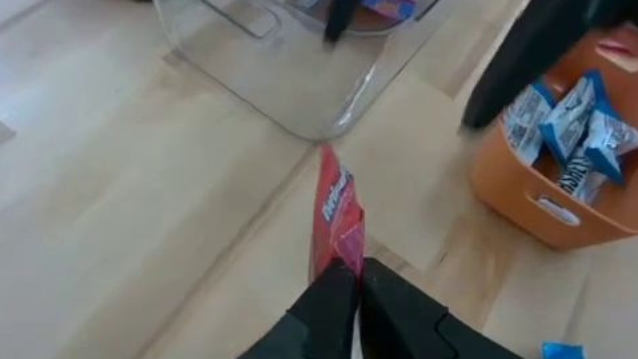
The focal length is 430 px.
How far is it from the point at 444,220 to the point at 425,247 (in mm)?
23

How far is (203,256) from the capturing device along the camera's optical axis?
236 millimetres

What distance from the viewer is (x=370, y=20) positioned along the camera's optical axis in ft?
1.082

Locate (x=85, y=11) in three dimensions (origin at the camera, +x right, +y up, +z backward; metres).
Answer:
(-0.160, 0.115, -0.299)

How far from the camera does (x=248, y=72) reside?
0.298 meters

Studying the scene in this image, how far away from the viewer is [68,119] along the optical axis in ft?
0.852

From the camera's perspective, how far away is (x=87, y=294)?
217 millimetres

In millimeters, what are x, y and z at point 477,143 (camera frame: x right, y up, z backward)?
(110, 25, -303)

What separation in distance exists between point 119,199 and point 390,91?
0.193 meters

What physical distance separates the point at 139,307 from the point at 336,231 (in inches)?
5.97

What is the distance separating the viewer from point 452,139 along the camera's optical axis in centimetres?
30.1

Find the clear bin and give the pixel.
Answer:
(284, 48)

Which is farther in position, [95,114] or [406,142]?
[406,142]

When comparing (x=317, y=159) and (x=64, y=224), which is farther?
(x=317, y=159)

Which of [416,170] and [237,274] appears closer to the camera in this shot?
[237,274]

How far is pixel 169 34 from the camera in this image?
0.989ft

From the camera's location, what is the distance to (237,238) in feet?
0.800

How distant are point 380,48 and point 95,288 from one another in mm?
249
